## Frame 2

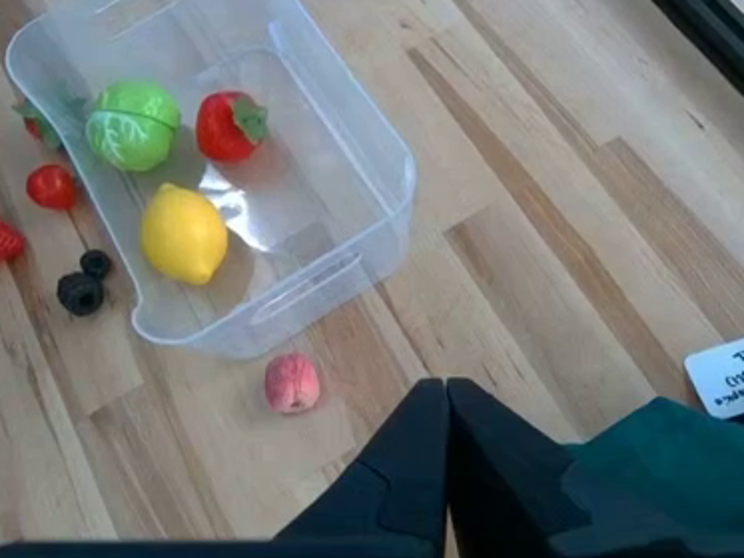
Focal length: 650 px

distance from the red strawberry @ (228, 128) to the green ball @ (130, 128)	5.4 centimetres.
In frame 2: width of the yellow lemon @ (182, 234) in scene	4.8 centimetres.
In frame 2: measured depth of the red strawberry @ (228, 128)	37.1 centimetres.
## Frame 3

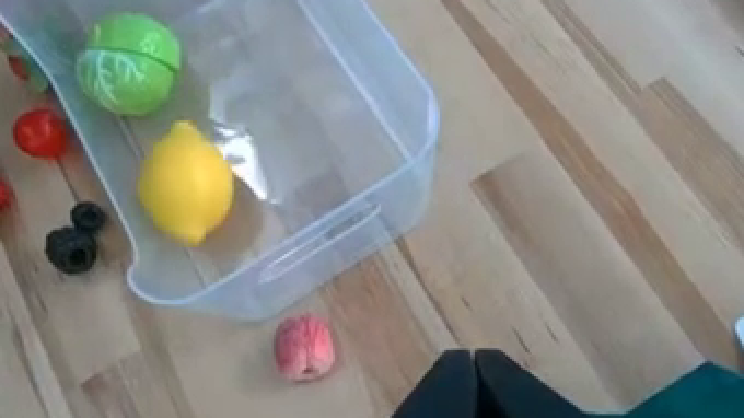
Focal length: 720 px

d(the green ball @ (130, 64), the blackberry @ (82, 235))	9.1 centimetres.
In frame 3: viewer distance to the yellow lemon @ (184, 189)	33.8 centimetres.
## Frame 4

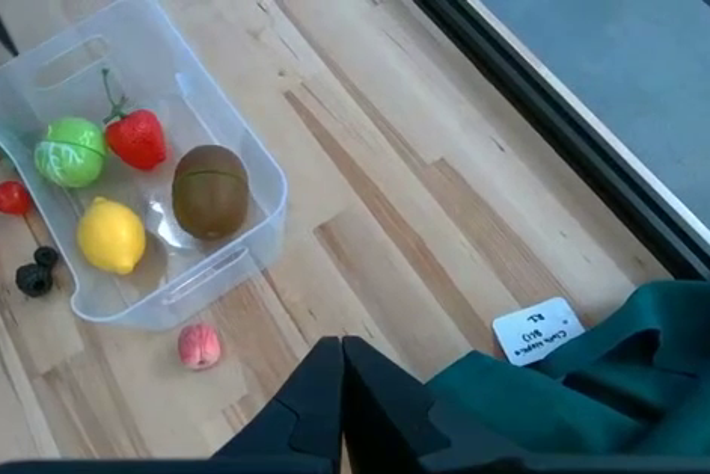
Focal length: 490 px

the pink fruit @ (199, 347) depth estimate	32.7 centimetres.
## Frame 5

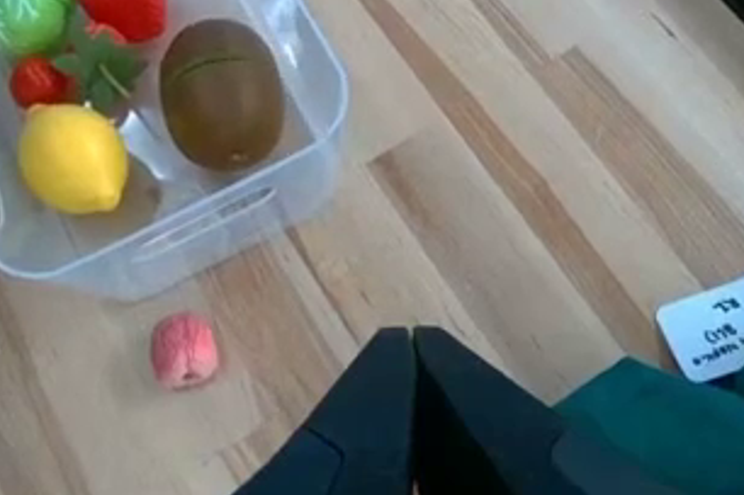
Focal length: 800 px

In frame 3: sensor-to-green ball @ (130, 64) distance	36.4 centimetres.
